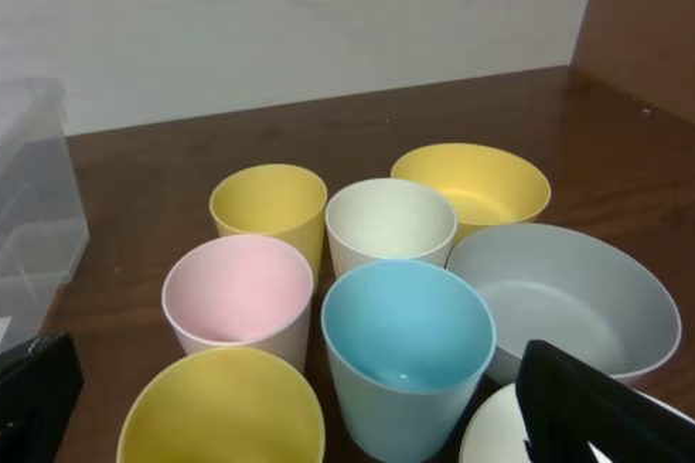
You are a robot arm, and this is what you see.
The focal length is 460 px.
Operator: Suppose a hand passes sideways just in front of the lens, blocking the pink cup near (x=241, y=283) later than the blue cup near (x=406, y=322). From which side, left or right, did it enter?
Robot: right
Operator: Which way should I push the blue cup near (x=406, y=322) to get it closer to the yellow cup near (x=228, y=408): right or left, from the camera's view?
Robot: left
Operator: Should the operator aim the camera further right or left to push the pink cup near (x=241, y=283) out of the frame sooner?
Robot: right
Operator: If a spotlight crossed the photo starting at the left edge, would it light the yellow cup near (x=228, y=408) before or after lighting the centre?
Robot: before
